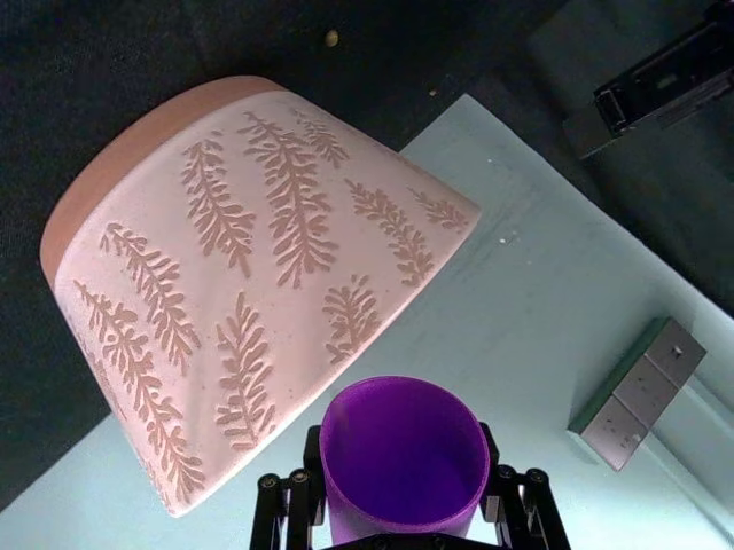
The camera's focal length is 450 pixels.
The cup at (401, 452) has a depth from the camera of 165 millimeters.
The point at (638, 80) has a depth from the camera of 166 millimeters.
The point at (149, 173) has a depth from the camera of 105 millimeters.
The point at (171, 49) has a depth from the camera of 101 millimeters.
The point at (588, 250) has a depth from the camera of 802 millimeters.
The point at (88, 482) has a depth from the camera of 638 millimeters.
